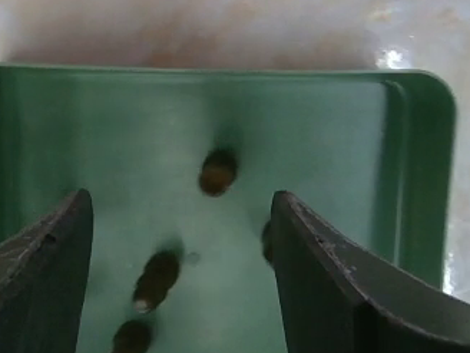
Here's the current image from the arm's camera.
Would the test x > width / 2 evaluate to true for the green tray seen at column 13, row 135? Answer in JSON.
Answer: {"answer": "no"}
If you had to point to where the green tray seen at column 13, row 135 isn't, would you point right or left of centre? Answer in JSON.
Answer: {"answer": "right"}
